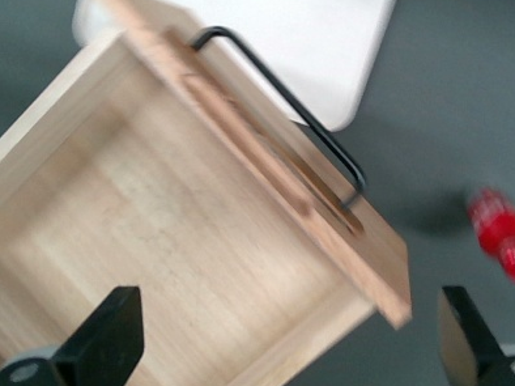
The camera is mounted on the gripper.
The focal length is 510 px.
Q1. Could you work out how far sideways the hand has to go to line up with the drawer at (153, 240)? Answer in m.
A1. 0.114 left

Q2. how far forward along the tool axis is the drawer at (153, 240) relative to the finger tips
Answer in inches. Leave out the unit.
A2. 8.4

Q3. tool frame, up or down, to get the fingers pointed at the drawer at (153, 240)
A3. down

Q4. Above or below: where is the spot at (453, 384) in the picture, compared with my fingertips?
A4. below

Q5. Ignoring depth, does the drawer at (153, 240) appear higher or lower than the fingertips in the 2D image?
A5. higher

